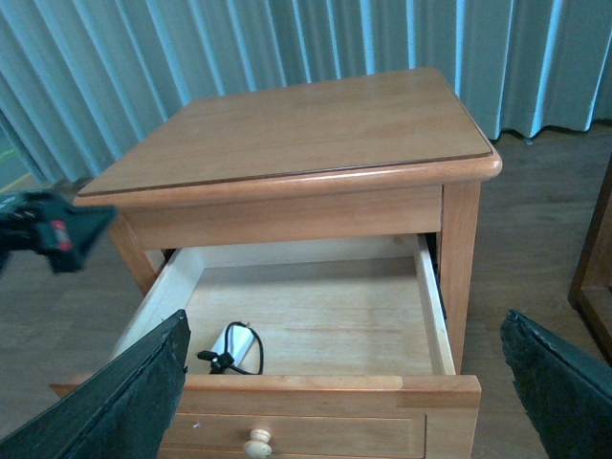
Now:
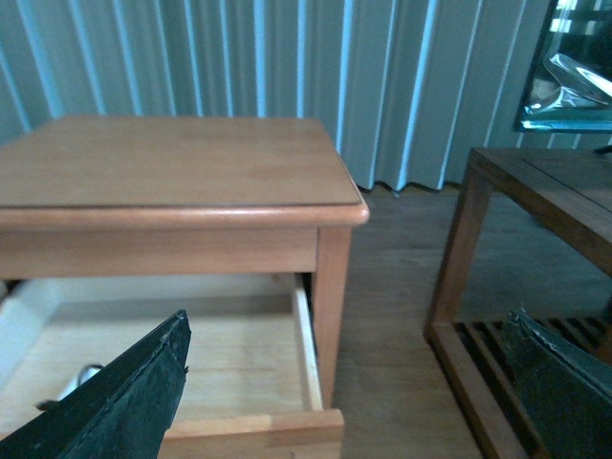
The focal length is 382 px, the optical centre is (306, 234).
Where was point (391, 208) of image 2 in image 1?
[523, 158]
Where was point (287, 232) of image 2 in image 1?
[408, 192]
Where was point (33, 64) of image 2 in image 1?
[164, 60]
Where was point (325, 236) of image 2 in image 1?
[451, 193]
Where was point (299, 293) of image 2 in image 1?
[424, 254]
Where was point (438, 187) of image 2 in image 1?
[585, 128]
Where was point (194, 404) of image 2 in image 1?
[324, 360]
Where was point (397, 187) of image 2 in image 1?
[530, 134]
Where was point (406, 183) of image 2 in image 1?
[542, 127]
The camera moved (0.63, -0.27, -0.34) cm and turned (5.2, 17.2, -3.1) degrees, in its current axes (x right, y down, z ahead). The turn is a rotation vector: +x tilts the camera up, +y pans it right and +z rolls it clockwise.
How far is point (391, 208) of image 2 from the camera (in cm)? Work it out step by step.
Match in image 1: (523, 158)
Lens distortion: small
Corrected for the turn = (523, 158) rotated by (-5.2, -17.2, 3.1) degrees = (391, 208)
Parallax in x = 391 - 391 = 0 px, too small to triangulate
Estimated depth: about 145.0 cm
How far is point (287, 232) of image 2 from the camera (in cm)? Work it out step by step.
Match in image 1: (408, 192)
Lens distortion: small
Corrected for the turn = (408, 192) rotated by (-5.2, -17.2, 3.1) degrees = (292, 230)
Parallax in x = 292 - 287 = 5 px, too small to triangulate
Estimated depth: about 42.0 cm
